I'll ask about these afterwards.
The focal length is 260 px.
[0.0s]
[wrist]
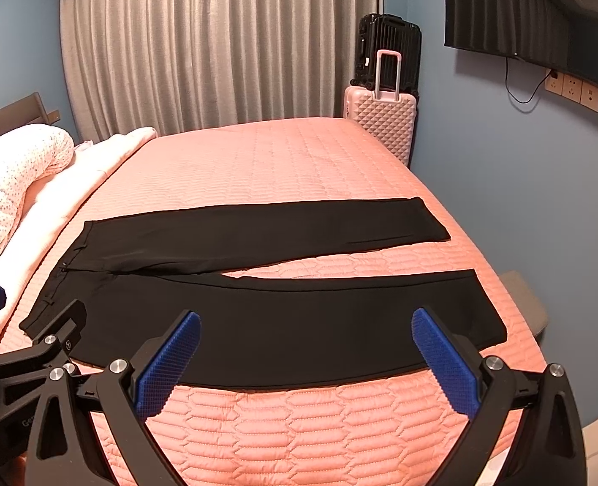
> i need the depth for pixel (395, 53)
Roughly 1143 millimeters
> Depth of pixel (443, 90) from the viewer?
Roughly 1105 millimeters
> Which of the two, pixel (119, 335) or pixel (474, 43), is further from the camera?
Pixel (474, 43)
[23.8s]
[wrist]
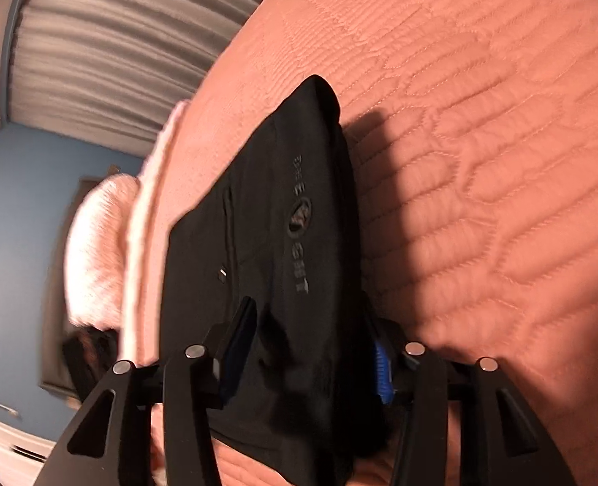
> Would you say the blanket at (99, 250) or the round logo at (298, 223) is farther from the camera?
The blanket
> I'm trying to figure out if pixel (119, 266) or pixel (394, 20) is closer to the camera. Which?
Pixel (394, 20)
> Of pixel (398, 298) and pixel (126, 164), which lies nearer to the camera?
Pixel (398, 298)
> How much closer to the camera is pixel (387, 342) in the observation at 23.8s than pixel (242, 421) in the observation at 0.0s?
214 millimeters
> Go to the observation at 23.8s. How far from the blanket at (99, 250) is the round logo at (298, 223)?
Roughly 1218 millimeters
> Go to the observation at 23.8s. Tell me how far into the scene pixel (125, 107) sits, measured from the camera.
Roughly 1481 millimeters
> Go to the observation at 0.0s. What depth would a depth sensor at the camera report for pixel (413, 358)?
Roughly 339 millimeters
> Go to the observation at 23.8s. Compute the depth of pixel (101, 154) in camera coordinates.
Roughly 1745 millimeters
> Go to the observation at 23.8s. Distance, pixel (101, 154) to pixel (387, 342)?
Roughly 2593 millimeters
